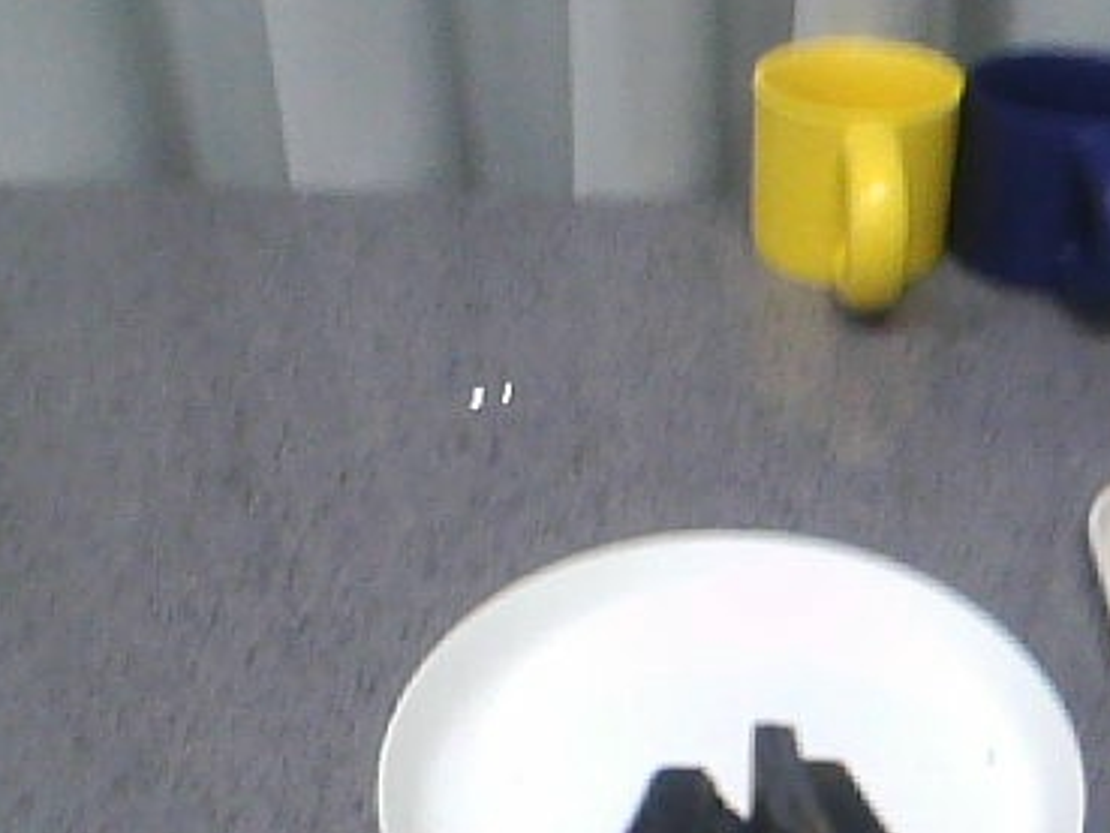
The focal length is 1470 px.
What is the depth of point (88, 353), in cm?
59.1
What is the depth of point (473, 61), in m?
0.694
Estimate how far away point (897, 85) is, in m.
0.648
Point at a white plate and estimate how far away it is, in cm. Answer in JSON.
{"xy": [630, 660], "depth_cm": 45.0}
